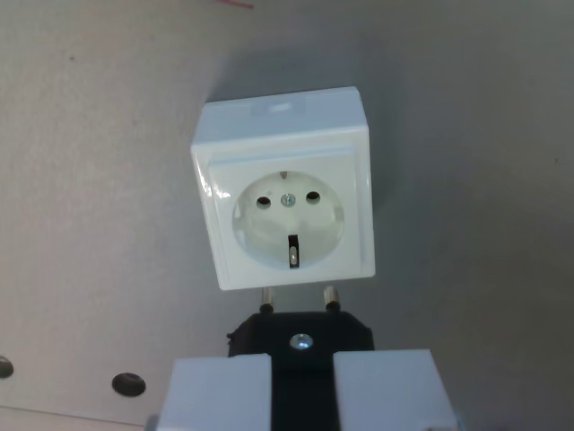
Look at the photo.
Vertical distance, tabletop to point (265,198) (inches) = 1
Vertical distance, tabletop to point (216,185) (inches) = 2
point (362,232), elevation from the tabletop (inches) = 2
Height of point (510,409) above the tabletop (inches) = 0
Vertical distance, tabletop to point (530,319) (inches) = 0
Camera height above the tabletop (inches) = 8
